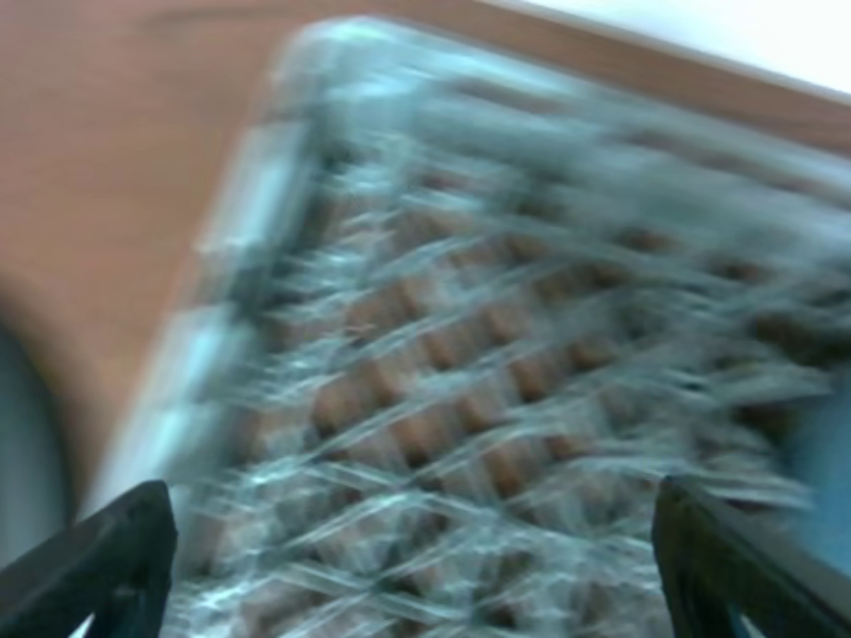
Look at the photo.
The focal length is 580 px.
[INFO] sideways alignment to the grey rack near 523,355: right: 0.066 m
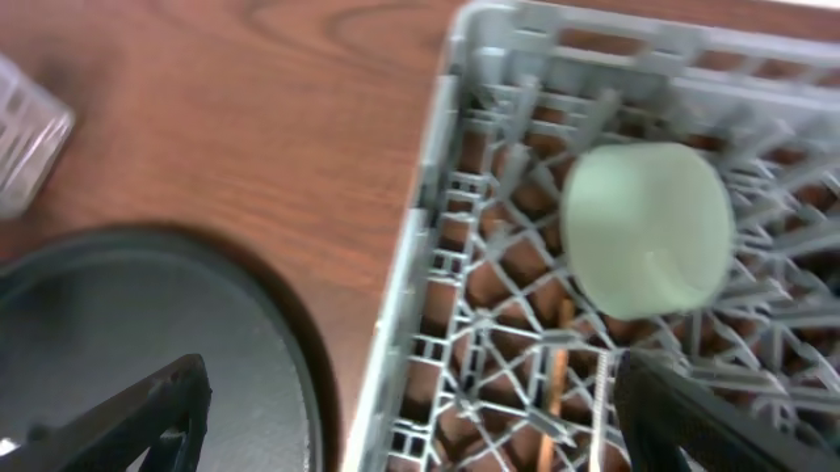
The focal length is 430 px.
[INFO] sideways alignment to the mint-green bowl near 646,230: right: 0.124 m
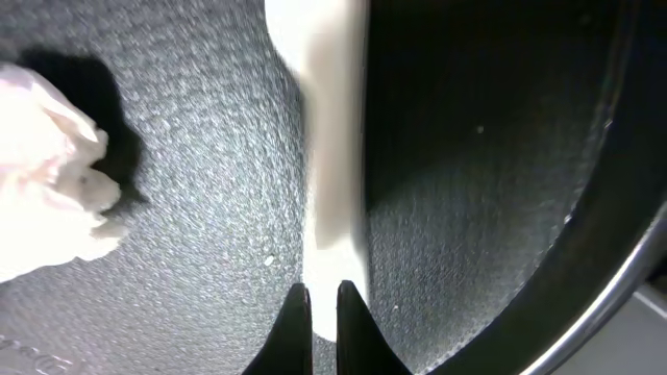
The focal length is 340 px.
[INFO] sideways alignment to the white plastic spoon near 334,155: right: 0.001 m
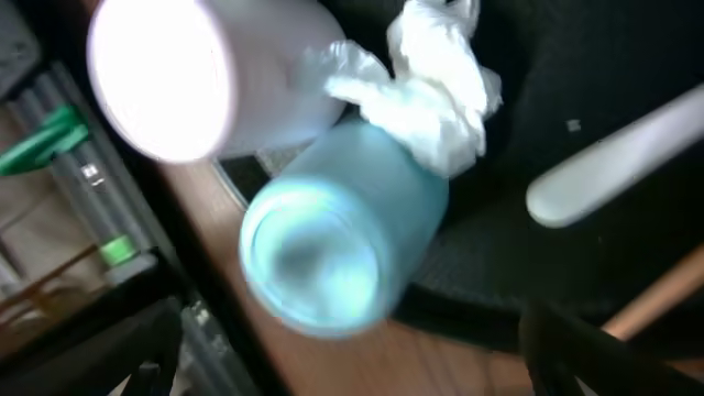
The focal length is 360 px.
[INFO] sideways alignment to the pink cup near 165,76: left: 0.055 m
